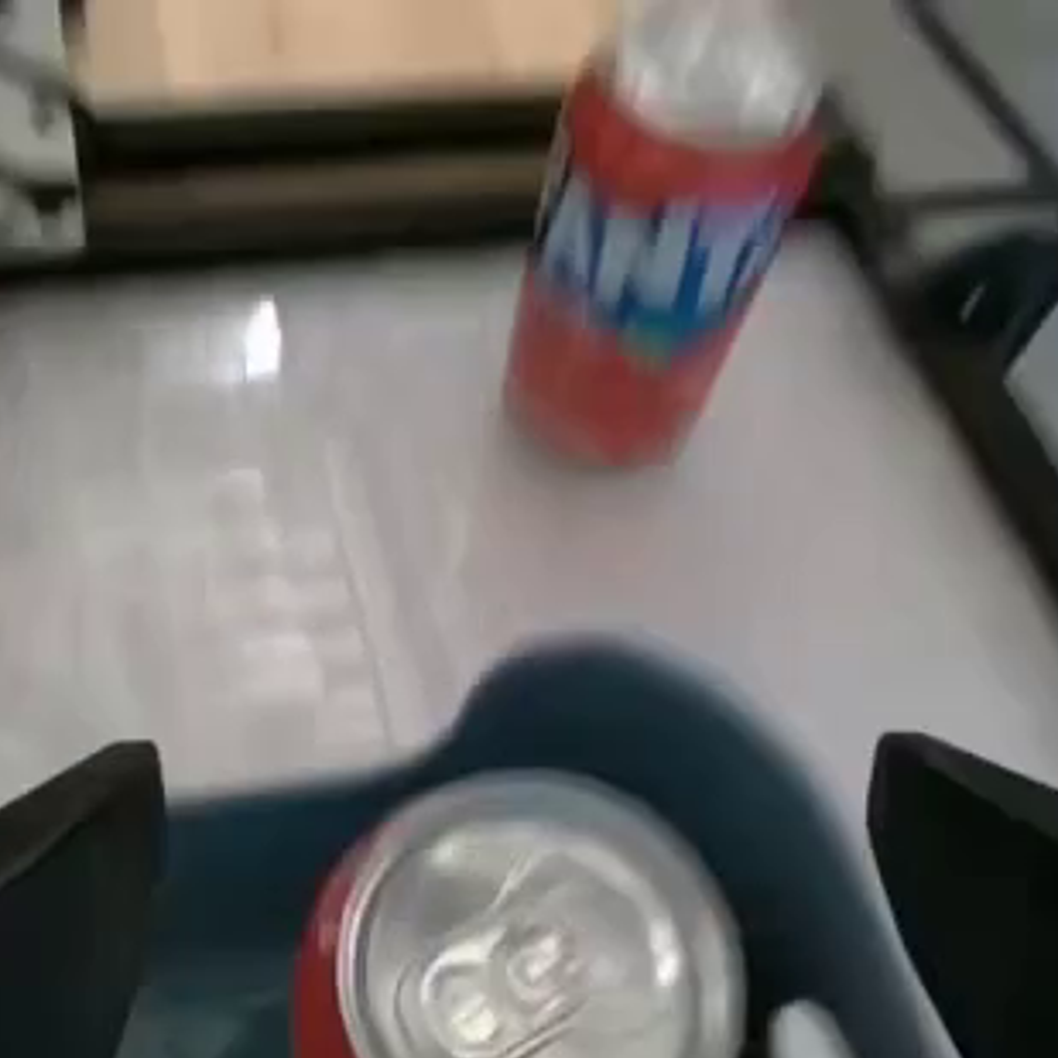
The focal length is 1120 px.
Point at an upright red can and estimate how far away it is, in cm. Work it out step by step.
Position in the image: (522, 994)
Opposite edges: (299, 1001), (744, 1001)
Size in pixels = 744 - 299 = 445 px
Real size ~ 6.2 cm
Depth = focal length * real size / size in pixels = 1120 * 6.2 / 445 = 15.6 cm
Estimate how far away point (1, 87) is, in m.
0.390
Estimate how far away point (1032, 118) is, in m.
2.098
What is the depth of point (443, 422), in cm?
37.0
